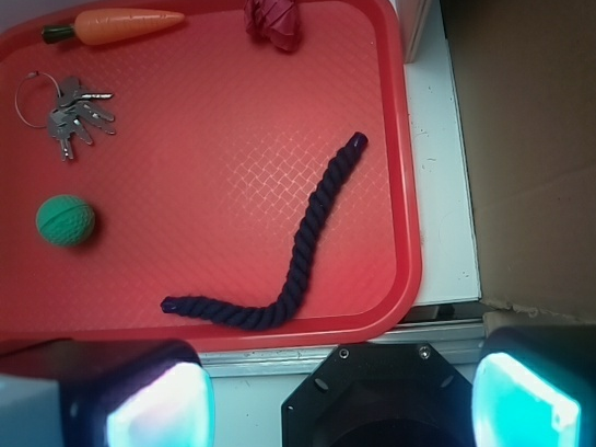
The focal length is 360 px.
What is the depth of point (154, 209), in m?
0.297
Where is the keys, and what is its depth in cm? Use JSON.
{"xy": [70, 116], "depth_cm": 30.1}
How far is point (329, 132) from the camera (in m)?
0.298
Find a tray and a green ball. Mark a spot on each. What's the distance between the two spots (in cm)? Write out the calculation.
Tray: pixel (402, 181), depth: about 28.1 cm
Green ball: pixel (66, 219), depth: about 26.0 cm
Gap in the image plane: about 25.7 cm
Depth gap = 28.1 - 26.0 = 2.1 cm
Distance = sqrt(gap in the image plane^2 + depth gap^2) = sqrt(25.7^2 + 2.1^2) = 25.8 cm
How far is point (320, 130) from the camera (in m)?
0.299
